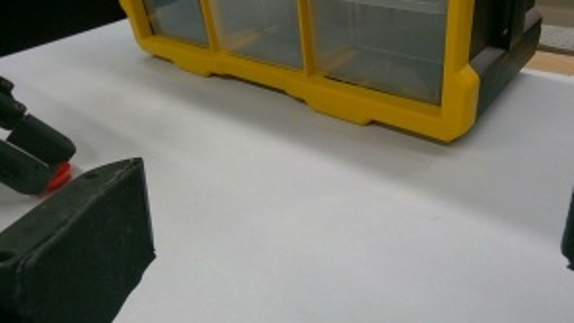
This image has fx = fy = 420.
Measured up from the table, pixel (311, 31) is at 6 centimetres.
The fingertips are 9 centimetres off the table.
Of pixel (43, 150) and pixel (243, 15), pixel (243, 15) is higher.
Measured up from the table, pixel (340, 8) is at 8 centimetres.
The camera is 16 centimetres above the table.
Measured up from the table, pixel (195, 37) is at 3 centimetres.
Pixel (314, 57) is 4 centimetres above the table.
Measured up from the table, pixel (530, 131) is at 0 centimetres.
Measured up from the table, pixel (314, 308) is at 0 centimetres.
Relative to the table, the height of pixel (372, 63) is 4 centimetres.
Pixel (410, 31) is 7 centimetres above the table.
